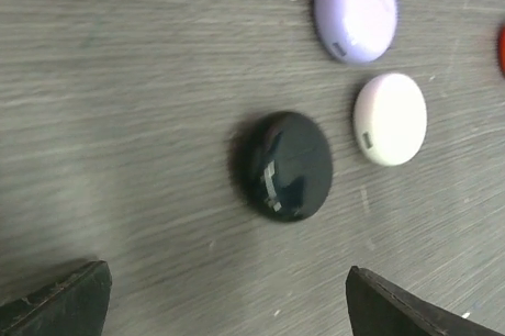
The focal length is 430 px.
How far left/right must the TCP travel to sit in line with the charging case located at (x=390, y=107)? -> 8.4 centimetres to the right
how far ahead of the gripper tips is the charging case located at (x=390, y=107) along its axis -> 10.8 centimetres
